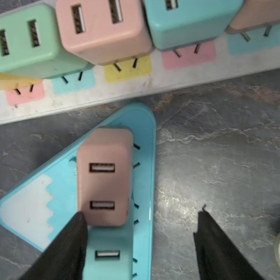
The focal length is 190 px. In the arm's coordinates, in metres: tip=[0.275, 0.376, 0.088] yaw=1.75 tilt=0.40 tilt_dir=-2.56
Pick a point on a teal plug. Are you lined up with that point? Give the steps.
Teal plug: at (108, 260)
Spot straight below the gripper: (150, 185)
Offset right in the picture ≈ -0.017 m
Offset up in the picture ≈ -0.018 m
Picture right, in the arm's axes = (cos(yaw), sin(yaw)) = (cos(1.75), sin(1.75)) = (-0.178, 0.984)
Picture up, in the arm's axes = (-sin(yaw), cos(yaw)) = (-0.984, -0.178)
Move = offset right · picture right + offset up · picture up = -0.017 · (-0.178, 0.984) + (-0.018) · (-0.984, -0.178) = (0.021, -0.014) m
New position = tip + move = (0.275, 0.376) + (0.021, -0.014) = (0.296, 0.362) m
Distance to move = √(0.021² + (-0.014)²) = 0.025 m
Lined up (within 0.02 m)? 0.025 ≥ 0.02, so no
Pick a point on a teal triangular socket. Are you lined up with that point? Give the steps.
Teal triangular socket: at (140, 156)
Spot straight below the gripper: (150, 185)
Offset right in the picture ≈ -0.006 m
Offset up in the picture ≈ 0.020 m
Picture right, in the arm's axes = (cos(yaw), sin(yaw)) = (cos(1.75), sin(1.75)) = (-0.178, 0.984)
Picture up, in the arm's axes = (-sin(yaw), cos(yaw)) = (-0.984, -0.178)
Move = offset right · picture right + offset up · picture up = -0.006 · (-0.178, 0.984) + 0.020 · (-0.984, -0.178) = (-0.019, -0.009) m
New position = tip + move = (0.275, 0.376) + (-0.019, -0.009) = (0.256, 0.367) m
Distance to move = √((-0.019)² + (-0.009)²) = 0.021 m
Lined up (within 0.02 m)? 0.021 ≥ 0.02, so no
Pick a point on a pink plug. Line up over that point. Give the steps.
Pink plug: at (105, 177)
Spot straight below the gripper: (150, 185)
Offset right in the picture ≈ -0.018 m
Offset up in the picture ≈ 0.022 m
Picture right, in the arm's axes = (cos(yaw), sin(yaw)) = (cos(1.75), sin(1.75)) = (-0.178, 0.984)
Picture up, in the arm's axes = (-sin(yaw), cos(yaw)) = (-0.984, -0.178)
Move = offset right · picture right + offset up · picture up = -0.018 · (-0.178, 0.984) + 0.022 · (-0.984, -0.178) = (-0.018, -0.022) m
New position = tip + move = (0.275, 0.376) + (-0.018, -0.022) = (0.257, 0.354) m
Distance to move = √((-0.018)² + (-0.022)²) = 0.028 m
Lined up before the move (within 0.02 m)? 0.028 ≥ 0.02, so no
